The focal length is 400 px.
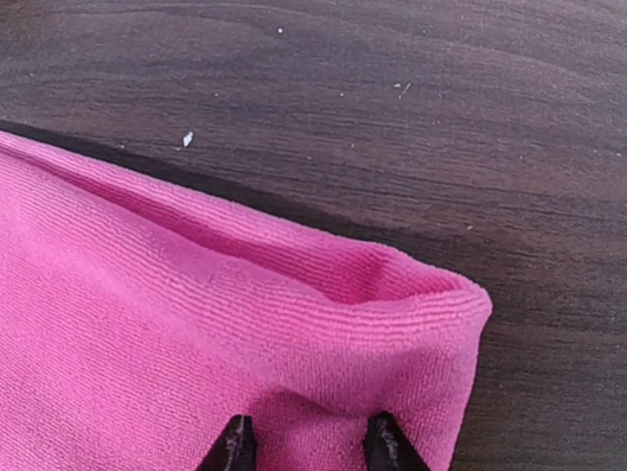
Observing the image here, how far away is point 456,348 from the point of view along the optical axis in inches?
3.36

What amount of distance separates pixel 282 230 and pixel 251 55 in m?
0.071

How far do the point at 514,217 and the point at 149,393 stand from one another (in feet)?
0.382

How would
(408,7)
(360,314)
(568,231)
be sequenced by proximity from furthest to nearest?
1. (408,7)
2. (568,231)
3. (360,314)

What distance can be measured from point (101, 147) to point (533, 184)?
0.150 metres

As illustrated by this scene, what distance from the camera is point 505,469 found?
0.092 metres

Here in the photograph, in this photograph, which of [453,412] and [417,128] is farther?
[417,128]

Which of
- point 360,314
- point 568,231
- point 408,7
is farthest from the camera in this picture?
point 408,7

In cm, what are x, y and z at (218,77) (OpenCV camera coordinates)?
(-3.4, -5.6, 13.4)

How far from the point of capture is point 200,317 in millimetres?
91

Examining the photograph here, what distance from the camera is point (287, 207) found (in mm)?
119

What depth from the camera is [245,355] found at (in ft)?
0.301

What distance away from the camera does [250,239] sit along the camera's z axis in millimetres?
108

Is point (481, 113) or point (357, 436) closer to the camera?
point (357, 436)

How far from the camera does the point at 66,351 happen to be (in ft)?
0.349

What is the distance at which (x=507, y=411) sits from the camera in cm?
9.7

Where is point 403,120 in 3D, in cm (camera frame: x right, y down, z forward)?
(2.8, -3.6, 12.1)

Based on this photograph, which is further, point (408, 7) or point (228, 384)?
point (408, 7)

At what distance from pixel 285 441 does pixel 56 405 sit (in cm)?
7.4

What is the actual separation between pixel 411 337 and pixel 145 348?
0.236 feet

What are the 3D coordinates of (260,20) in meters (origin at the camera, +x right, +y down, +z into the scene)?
(-0.020, -0.082, 0.138)

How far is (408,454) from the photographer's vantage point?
71mm

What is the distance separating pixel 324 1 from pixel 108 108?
9.4cm
